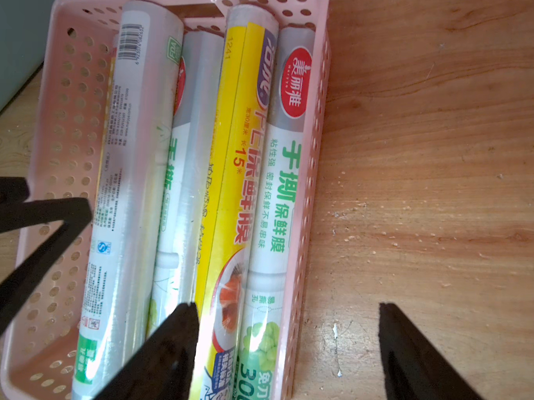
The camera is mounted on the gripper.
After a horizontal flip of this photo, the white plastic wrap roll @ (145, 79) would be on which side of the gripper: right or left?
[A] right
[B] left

[A] right

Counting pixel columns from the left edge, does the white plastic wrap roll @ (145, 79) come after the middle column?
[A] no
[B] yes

[A] no

